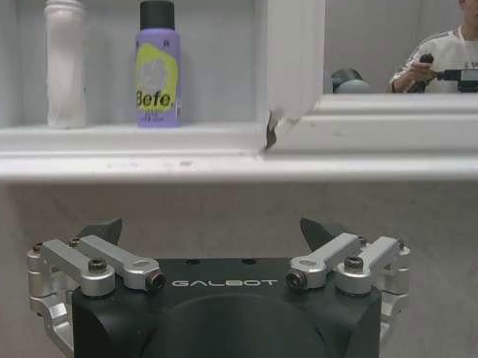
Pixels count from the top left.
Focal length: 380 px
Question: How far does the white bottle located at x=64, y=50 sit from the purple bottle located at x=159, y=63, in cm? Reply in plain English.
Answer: A straight line from the purple bottle located at x=159, y=63 to the white bottle located at x=64, y=50 would be 9.0 cm long.

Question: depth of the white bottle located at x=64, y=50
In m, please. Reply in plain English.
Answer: The white bottle located at x=64, y=50 sits 0.360 m from the camera.

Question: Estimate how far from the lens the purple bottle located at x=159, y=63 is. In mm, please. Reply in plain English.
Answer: From the lens, the purple bottle located at x=159, y=63 is about 365 mm away.

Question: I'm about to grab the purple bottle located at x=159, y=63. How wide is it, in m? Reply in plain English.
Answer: To fit around the purple bottle located at x=159, y=63, the fingers should spread 0.042 m.

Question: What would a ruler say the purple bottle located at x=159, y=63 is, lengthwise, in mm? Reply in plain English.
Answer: The length of the purple bottle located at x=159, y=63 is about 120 mm.

